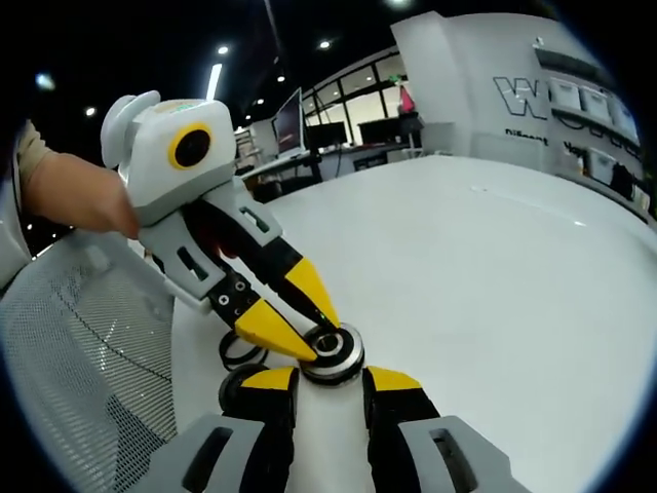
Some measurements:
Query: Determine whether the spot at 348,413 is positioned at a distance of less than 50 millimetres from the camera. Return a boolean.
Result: False
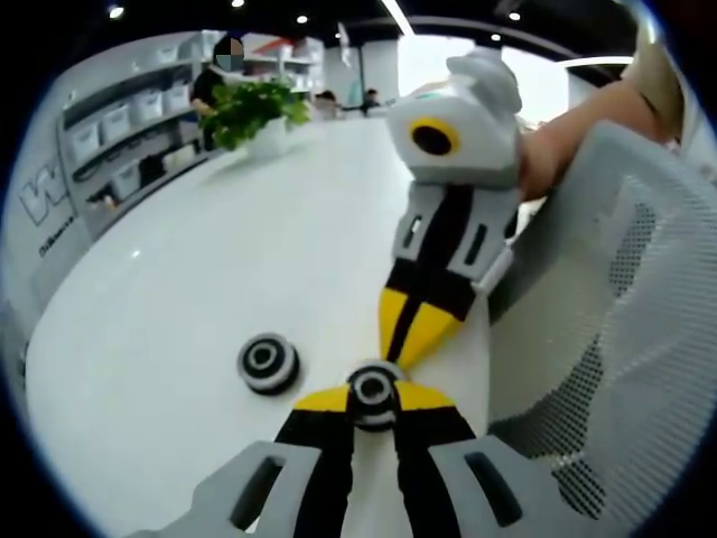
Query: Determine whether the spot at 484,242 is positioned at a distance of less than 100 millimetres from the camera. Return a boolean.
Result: False
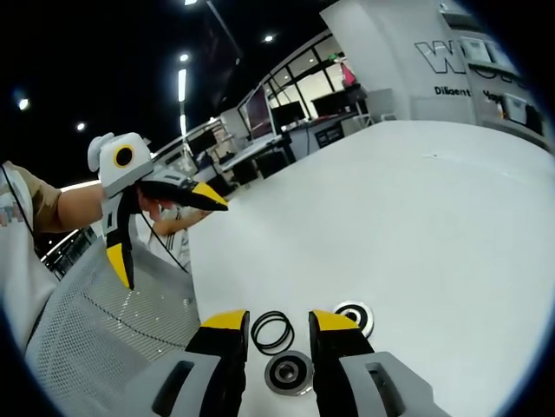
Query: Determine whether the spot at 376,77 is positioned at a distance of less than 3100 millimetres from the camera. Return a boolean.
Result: True
